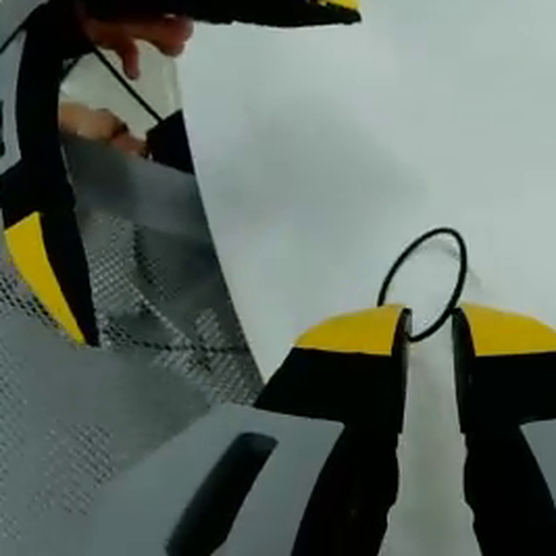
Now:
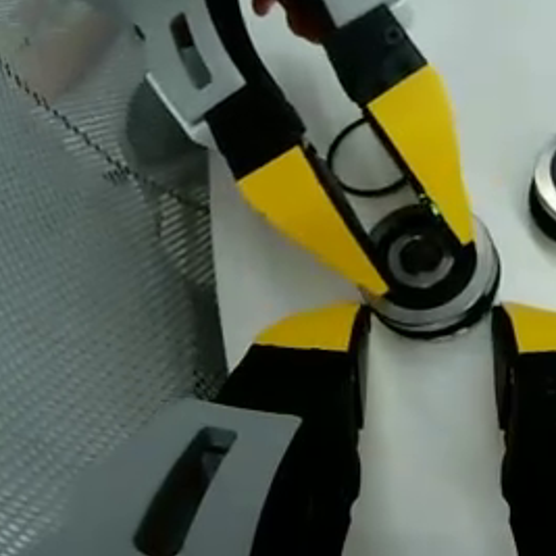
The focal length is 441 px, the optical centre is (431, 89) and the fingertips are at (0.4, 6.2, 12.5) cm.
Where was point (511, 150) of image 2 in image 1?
out of view
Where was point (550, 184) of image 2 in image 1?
out of view
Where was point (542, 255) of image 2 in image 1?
out of view
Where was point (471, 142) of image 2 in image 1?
[544, 249]
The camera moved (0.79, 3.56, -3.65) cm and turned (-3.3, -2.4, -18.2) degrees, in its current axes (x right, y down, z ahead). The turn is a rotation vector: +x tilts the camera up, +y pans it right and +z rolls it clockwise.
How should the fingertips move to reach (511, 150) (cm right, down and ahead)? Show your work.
Match in image 1: out of view, so can't triangulate
Depth by eye ≈ 16.6 cm
Right of the camera = (x - centre x) * depth / focal length = (511 - 431) * 16.6 / 441 = 3.0 cm
Down from the camera = (y - centre y) * depth / focal length = (150 - 89) * 16.6 / 441 = 2.3 cm
Offset = (right, down, depth) - fingertips = (3.0, 2.3, 16.6) - (0.4, 6.2, 12.5) = (2.6, -3.9, 4.1) cm
If I closed now, would that point be between the fingertips? no
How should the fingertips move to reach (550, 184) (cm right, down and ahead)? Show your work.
Match in image 1: out of view, so can't triangulate
Depth by eye ≈ 13.1 cm
Right of the camera ≈ 3.7 cm
Down from the camera ≈ 2.9 cm
Offset = (right, down, depth) - fingertips = (3.7, 2.9, 13.1) - (0.4, 6.2, 12.5) = (3.3, -3.3, 0.6) cm
If I closed now, would that point be between the fingertips? no
